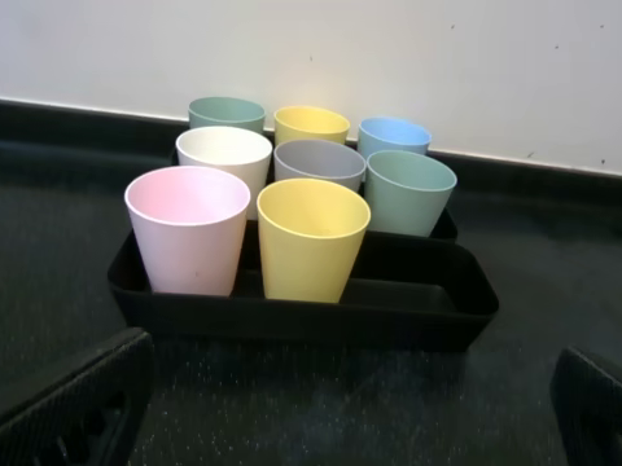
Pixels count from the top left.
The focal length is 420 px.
What depth would a depth sensor at the camera report for the spot at pixel (245, 332) (inches)? Number only.
10.9
Is the spot at pixel (117, 298) in front of the spot at pixel (603, 109), as seen from the camera? Answer yes or no.
Yes
Order the spot at pixel (56, 44) and the spot at pixel (385, 391) by distance to the camera: which is closest?
spot at pixel (385, 391)
how far away is the spot at pixel (594, 407) from the camera in this shot
In inches, please. Number only.
2.8
Based on this photo, what's the distance between the spot at pixel (594, 407) and the spot at pixel (117, 298) (inches)? Number only.
9.9
Determine whether the spot at pixel (494, 140) is positioned at a distance of less than 10 in from the camera. Answer yes or no.
No
